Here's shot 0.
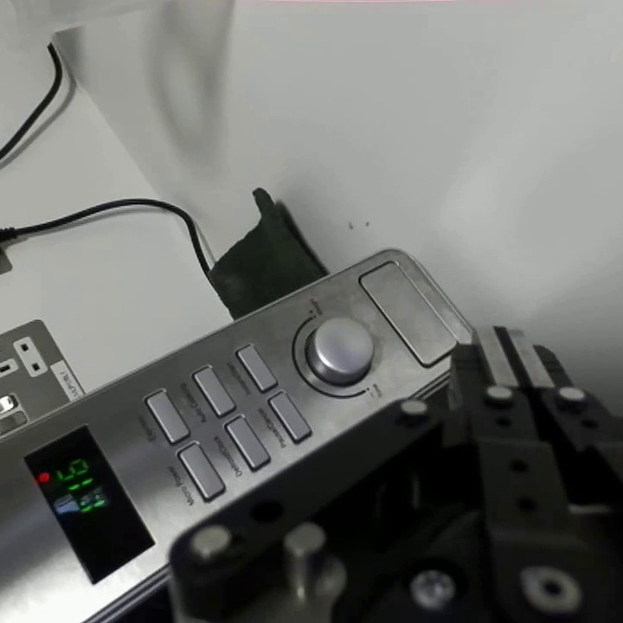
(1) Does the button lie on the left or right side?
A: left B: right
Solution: A
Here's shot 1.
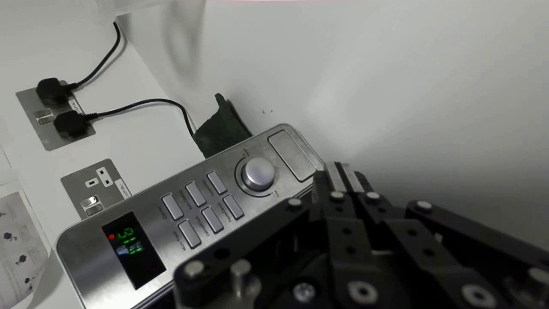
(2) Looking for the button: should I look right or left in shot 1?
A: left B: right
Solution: A
